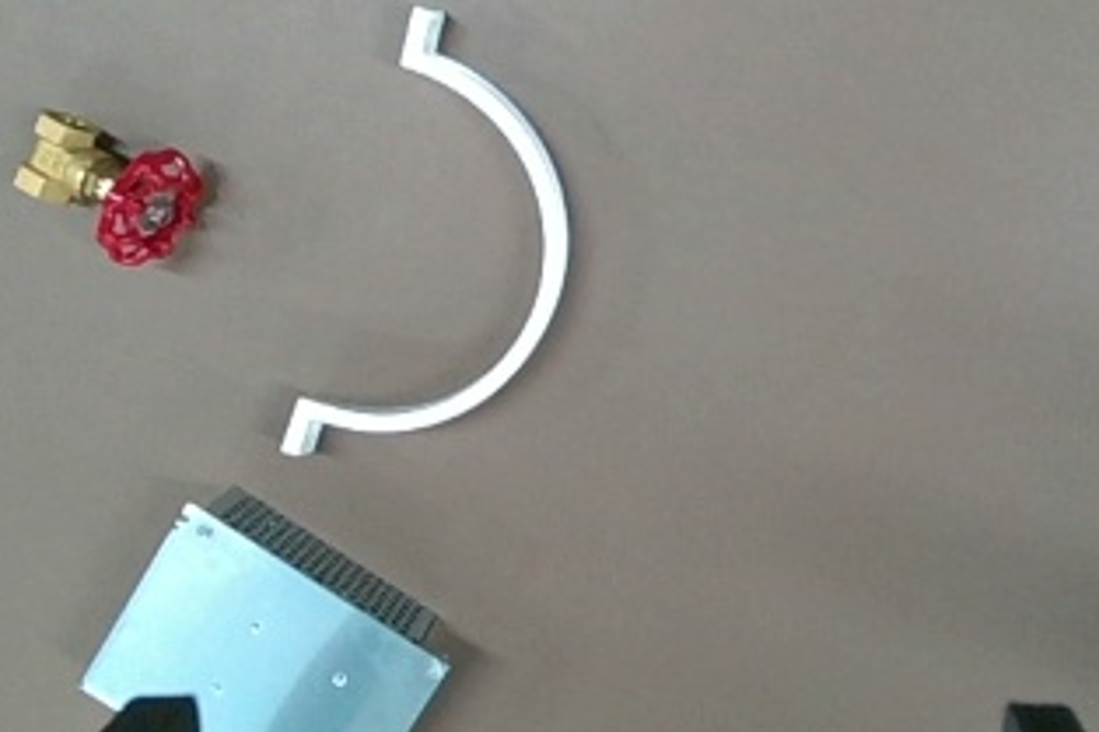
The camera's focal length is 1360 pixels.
Q1. Compared with the white curved bracket at (421,47), does the red valve at (152,211) have more room between it and the photo's bottom edge?
A1. no

Q2. To keep a tool well away from the red valve at (152,211), on which side of the white curved bracket at (421,47) should it wait, right or left in the image?
A2. right

Q3. Trimming the image from the top edge downward, which of the red valve at (152,211) or the white curved bracket at (421,47) stays visible longer?
A3. the red valve

Q4. If the red valve at (152,211) tows the white curved bracket at (421,47) behind it, which way is the pair heading in the image, right or left?
A4. left

Q5. Because of the silver box at (306,660), which side of the frame is the risky lane, left or right?
A5. left

